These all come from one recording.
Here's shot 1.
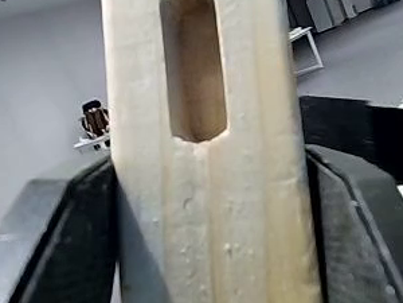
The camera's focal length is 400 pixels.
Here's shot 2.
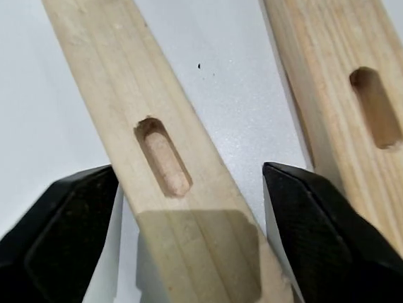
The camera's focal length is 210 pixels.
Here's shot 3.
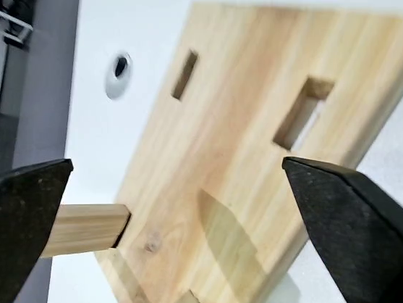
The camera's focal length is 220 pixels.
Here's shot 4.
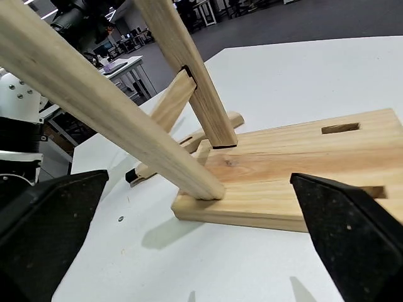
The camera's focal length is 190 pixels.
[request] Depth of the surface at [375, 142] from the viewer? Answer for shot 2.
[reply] Approximately 0.087 meters.
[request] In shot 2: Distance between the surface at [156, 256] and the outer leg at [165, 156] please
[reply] It's about 0.039 meters.
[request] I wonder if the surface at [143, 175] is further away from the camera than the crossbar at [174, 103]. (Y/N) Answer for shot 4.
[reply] Y
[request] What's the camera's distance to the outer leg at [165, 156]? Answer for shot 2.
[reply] Estimated at 0.092 meters.
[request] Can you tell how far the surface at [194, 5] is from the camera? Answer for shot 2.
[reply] The depth is 0.125 meters.
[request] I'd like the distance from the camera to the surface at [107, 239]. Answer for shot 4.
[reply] The surface at [107, 239] sits about 0.277 meters away.
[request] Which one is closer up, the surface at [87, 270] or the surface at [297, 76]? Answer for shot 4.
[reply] The nearer one is the surface at [87, 270].
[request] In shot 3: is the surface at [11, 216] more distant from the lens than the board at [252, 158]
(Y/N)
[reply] N
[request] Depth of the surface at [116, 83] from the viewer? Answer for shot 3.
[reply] Somewhere near 0.346 meters.
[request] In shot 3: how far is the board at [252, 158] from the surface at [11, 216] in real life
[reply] About 0.124 meters apart.
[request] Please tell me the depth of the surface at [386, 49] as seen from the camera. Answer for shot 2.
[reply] I'd say 0.089 meters.
